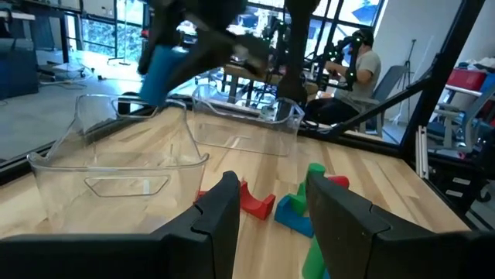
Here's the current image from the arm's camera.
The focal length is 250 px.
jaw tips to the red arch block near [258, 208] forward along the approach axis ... 7.4 inches
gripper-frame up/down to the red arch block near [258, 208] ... Down by 5.6 inches
